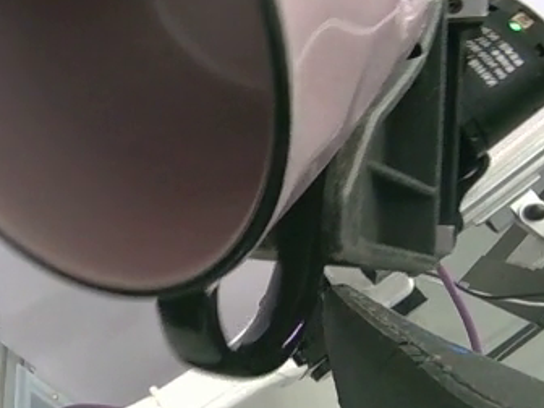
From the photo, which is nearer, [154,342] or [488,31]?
[488,31]

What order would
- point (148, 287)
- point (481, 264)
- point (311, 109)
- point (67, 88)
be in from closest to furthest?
point (311, 109) < point (148, 287) < point (67, 88) < point (481, 264)

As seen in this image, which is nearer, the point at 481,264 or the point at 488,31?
the point at 488,31

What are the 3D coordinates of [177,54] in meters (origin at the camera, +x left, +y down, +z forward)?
(0.023, -0.036, 0.153)

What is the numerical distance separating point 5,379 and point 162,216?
72.3cm

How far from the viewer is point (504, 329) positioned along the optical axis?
312.7cm

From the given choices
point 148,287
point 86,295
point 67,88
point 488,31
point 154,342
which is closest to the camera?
point 148,287

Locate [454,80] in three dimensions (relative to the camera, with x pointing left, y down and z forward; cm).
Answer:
(-5.9, -4.1, 22.5)

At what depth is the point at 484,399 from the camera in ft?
0.277

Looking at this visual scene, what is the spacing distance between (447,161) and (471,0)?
0.171 feet

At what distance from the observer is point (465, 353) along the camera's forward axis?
104 millimetres

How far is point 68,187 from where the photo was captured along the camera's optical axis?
12.2 cm

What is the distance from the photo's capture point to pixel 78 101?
0.442 feet

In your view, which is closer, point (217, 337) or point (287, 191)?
point (287, 191)

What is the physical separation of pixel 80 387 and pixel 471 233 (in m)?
0.623

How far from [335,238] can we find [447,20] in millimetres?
108

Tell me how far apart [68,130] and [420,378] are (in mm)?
83

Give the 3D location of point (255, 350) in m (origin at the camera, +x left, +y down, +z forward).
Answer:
(0.004, 0.029, 0.125)

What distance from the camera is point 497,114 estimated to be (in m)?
0.292

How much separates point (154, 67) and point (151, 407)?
44.2 cm

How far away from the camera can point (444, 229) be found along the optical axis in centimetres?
21.3

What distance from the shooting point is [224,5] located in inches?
5.86

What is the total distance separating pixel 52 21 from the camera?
0.440 ft
